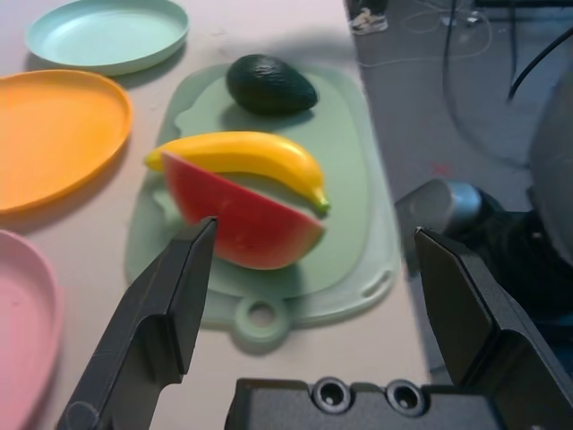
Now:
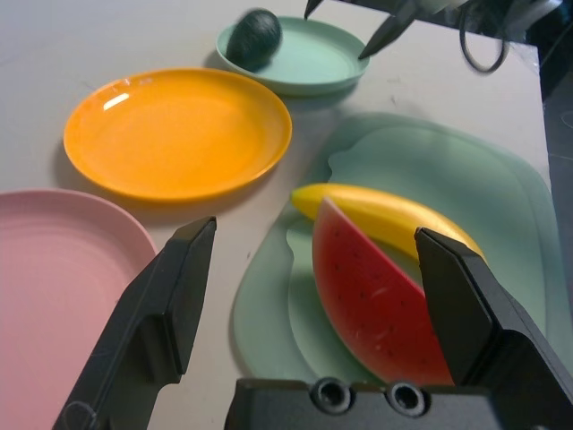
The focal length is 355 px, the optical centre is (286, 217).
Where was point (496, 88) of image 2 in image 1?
[308, 16]
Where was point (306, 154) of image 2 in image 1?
[154, 123]
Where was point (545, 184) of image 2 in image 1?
[360, 87]
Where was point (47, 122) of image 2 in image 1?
out of view
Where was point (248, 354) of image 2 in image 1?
hidden
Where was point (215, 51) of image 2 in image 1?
[30, 53]
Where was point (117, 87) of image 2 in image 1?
out of view
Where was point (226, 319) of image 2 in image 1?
[122, 278]
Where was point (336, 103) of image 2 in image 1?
[171, 68]
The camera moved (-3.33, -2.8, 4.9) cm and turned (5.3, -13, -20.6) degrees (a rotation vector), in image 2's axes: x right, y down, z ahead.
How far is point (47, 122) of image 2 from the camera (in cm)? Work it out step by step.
Same point in image 1: out of view, so can't triangulate
Depth: about 32.5 cm
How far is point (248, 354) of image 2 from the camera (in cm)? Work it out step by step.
Same point in image 1: hidden, so can't triangulate
Depth: about 19.5 cm
